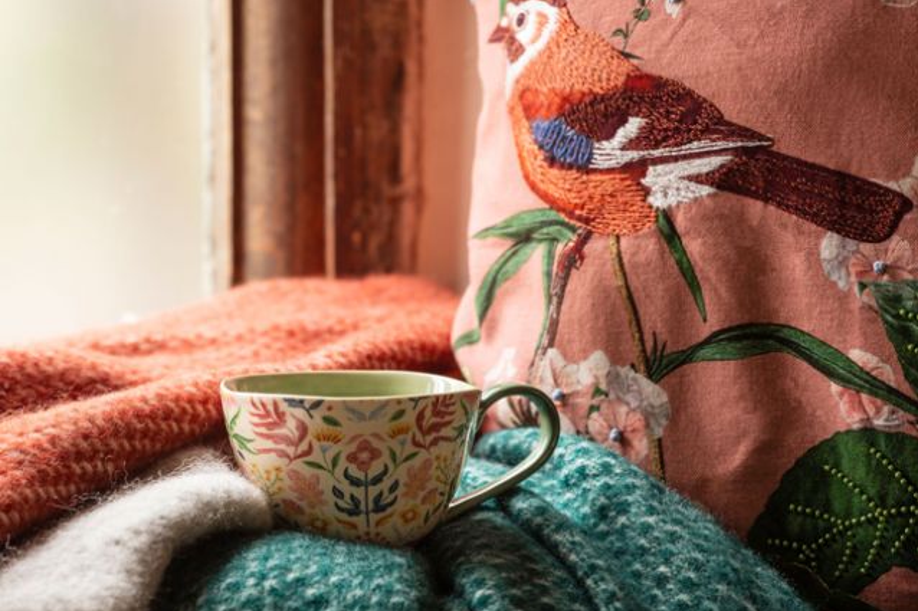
Can u tell how long the ceramic mug is
Tell me briefly.
Answer:
About 12.9 cm, I think.
Can u tell how long the mug rim is
Tell me briefly.
Answer:
About 11.3 cm, I think.
i need the depth for the mug rim
Tell me briefly.
Answer:
About 71.5 cm from the camera.
